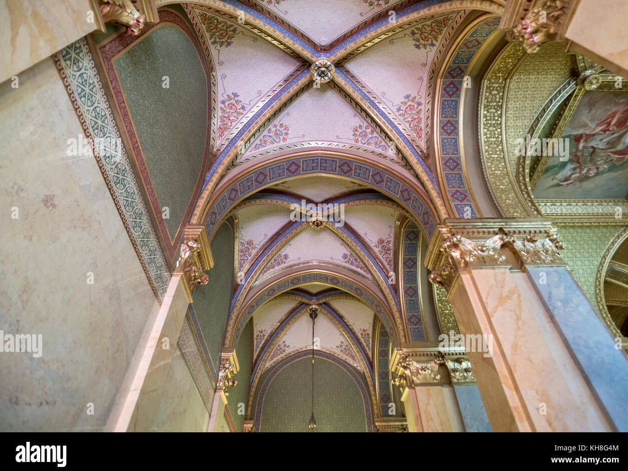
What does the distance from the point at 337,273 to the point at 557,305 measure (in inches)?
231

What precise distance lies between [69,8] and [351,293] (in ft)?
27.3

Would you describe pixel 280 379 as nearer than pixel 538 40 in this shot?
No

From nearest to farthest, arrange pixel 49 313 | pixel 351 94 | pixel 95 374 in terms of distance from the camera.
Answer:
pixel 49 313 < pixel 95 374 < pixel 351 94

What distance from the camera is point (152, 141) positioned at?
4.57 m

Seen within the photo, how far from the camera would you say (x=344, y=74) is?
6511 mm

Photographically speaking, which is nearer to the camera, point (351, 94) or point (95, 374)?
point (95, 374)

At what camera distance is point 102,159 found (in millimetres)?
3598

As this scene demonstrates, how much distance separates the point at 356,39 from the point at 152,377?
5.60 metres

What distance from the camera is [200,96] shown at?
20.0ft

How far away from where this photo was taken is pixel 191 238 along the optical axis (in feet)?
17.9

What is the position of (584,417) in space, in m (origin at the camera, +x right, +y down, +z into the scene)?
(2.47, 1.67, 3.47)

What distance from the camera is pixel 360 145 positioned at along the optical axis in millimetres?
6966

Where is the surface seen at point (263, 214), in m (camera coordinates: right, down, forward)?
(-1.16, -0.47, 8.82)

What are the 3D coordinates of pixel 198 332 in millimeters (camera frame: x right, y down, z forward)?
(-1974, 1658, 6580)

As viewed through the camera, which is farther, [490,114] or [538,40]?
[490,114]

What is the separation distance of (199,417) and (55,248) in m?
5.11

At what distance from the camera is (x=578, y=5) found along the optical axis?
8.92ft

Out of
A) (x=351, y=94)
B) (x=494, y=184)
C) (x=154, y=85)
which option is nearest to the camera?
(x=154, y=85)

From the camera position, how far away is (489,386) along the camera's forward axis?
4.11 metres

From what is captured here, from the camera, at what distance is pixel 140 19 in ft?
11.6

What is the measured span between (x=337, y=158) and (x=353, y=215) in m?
2.19
